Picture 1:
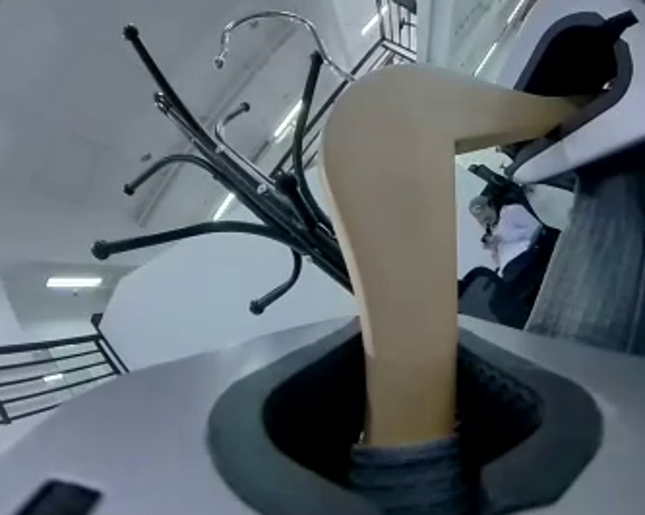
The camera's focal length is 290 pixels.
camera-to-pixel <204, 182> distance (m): 6.74
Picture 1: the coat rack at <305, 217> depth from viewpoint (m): 0.36
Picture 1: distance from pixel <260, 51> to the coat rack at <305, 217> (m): 6.39
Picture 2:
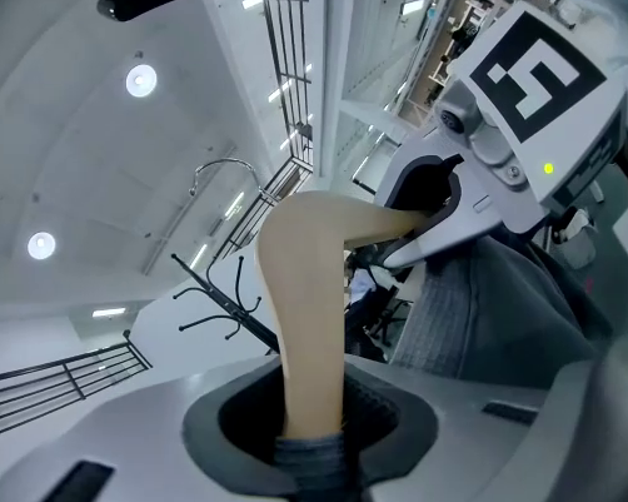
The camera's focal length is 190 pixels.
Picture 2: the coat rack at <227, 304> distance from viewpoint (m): 0.71
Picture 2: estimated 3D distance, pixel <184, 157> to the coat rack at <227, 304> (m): 5.64
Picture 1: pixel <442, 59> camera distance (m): 3.54
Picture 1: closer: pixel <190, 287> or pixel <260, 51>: pixel <190, 287>
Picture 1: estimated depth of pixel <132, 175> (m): 5.15
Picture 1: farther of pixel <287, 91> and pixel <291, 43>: pixel <287, 91>
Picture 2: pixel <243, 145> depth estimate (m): 5.96
